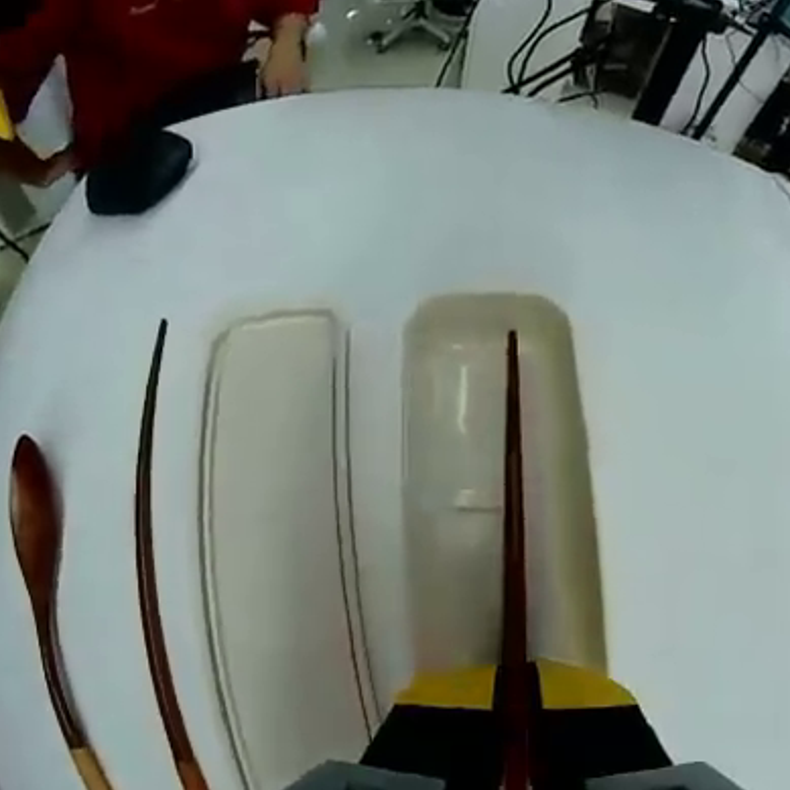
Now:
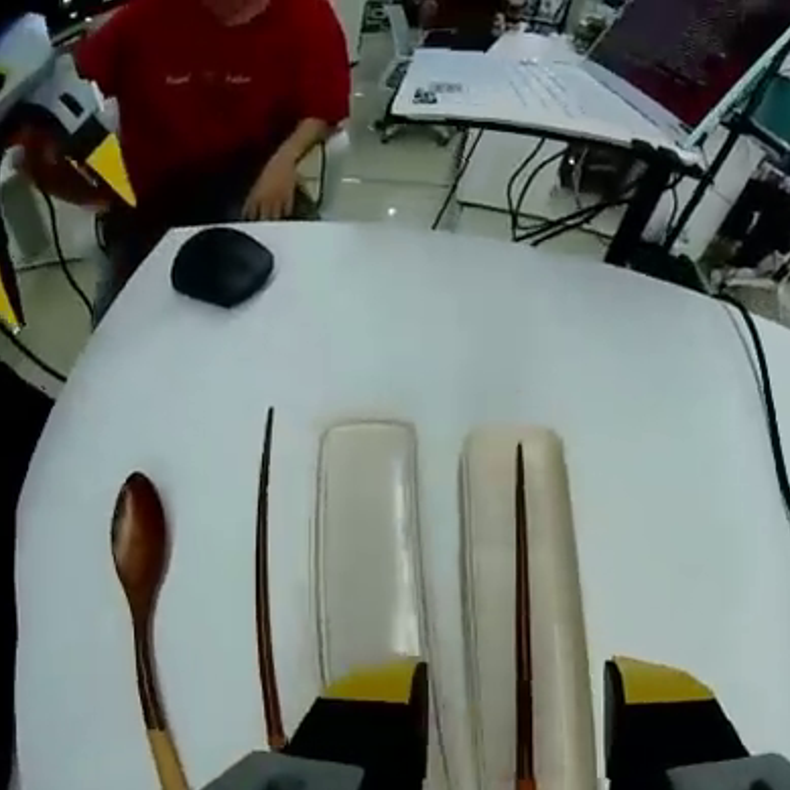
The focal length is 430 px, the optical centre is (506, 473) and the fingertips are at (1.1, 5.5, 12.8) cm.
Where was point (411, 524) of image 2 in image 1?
[331, 446]
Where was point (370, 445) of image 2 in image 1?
[278, 344]
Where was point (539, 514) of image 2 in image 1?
[533, 422]
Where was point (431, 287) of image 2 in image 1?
[389, 145]
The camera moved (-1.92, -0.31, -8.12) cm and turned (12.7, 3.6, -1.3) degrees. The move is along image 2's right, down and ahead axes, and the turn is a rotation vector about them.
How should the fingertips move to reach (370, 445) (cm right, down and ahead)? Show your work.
In image 1: (278, 344)
Lens distortion: too large to triangulate
Depth ≈ 22.2 cm
Right of the camera ≈ -7.3 cm
Down from the camera ≈ -1.5 cm
From the fingertips = (right, down, depth) - fingertips = (-7.3, -1.5, 22.2) - (1.1, 5.5, 12.8) = (-8.4, -7.0, 9.4) cm
Between the fingers? no
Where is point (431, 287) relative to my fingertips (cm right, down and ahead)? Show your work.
In image 1: (389, 145)
Lens distortion: too large to triangulate
Depth ≈ 28.9 cm
Right of the camera ≈ -5.4 cm
Down from the camera ≈ -13.5 cm
From the fingertips = (right, down, depth) - fingertips = (-5.4, -13.5, 28.9) - (1.1, 5.5, 12.8) = (-6.5, -19.0, 16.1) cm
Between the fingers? no
